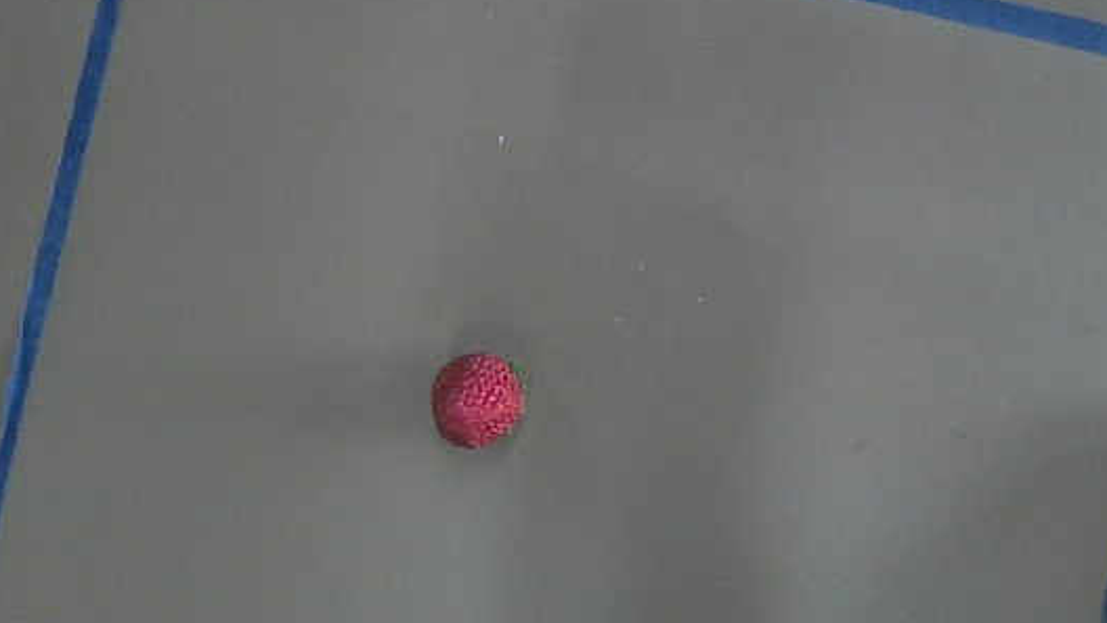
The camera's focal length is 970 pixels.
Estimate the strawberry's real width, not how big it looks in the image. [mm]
30 millimetres or so.
